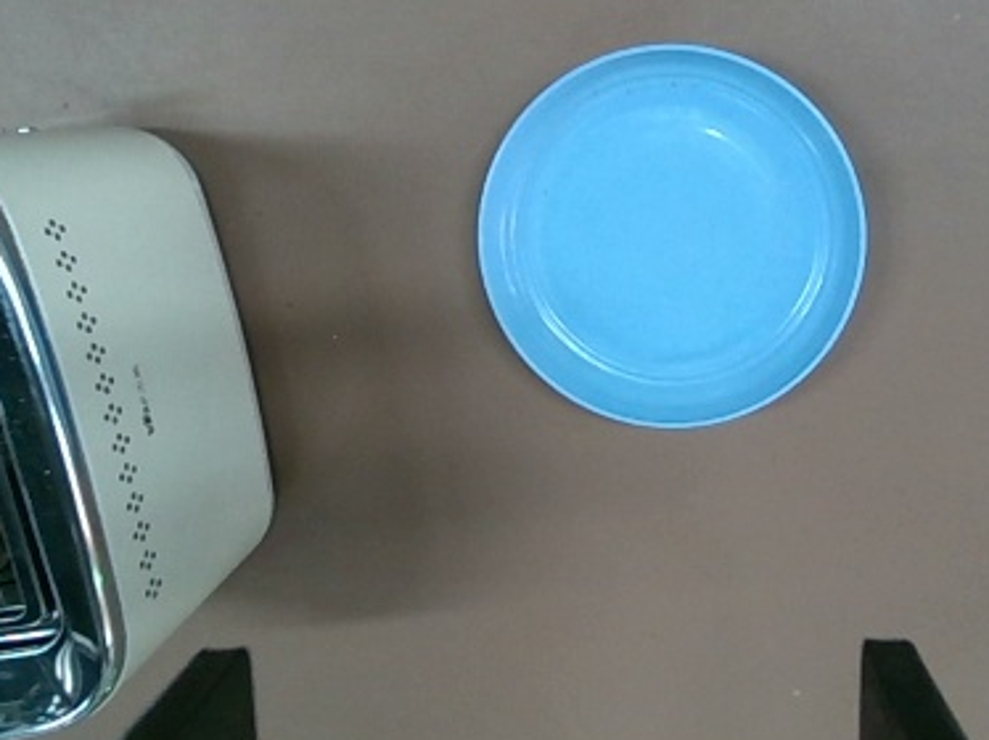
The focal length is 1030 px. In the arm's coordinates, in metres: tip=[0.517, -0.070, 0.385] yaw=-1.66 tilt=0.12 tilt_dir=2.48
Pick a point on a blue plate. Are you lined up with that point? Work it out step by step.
Blue plate: at (670, 202)
Where the gripper would land: (658, 256)
Error right in the image: about 0.006 m
Error up in the image: about 0.029 m
Image right, in the arm's axes = (cos(yaw), sin(yaw)) = (cos(-1.66), sin(-1.66)) = (-0.089, -0.996)
Image up, in the arm's axes = (-sin(yaw), cos(yaw)) = (0.996, -0.089)
Move = error right * image right + error up * image up = 0.006 * (-0.089, -0.996) + 0.029 * (0.996, -0.089) = (0.028, -0.009) m
Goal = tip + move = (0.517, -0.070) + (0.028, -0.009) = (0.545, -0.079) m
Length of the move = sqrt(0.028^2 + (-0.009)^2) = 0.029 m
Lined up (within 0.02 m)? 0.029 >= 0.02, so no
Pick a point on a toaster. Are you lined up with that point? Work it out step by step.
Toaster: at (14, 294)
Where the gripper would land: (658, 256)
Error right in the image: about -0.238 m
Error up in the image: about 0.018 m (as if seen from straight overhead; perspective puts the point's pixel below the landing spot)
Image right, in the arm's axes = (cos(yaw), sin(yaw)) = (cos(-1.66), sin(-1.66)) = (-0.089, -0.996)
Image up, in the arm's axes = (-sin(yaw), cos(yaw)) = (0.996, -0.089)
Move = error right * image right + error up * image up = -0.238 * (-0.089, -0.996) + 0.018 * (0.996, -0.089) = (0.039, 0.235) m
Goal = tip + move = (0.517, -0.070) + (0.039, 0.235) = (0.556, 0.165) m
Length of the move = sqrt(0.039^2 + 0.235^2) = 0.238 m
Lined up (within 0.02 m)? 0.238 >= 0.02, so no
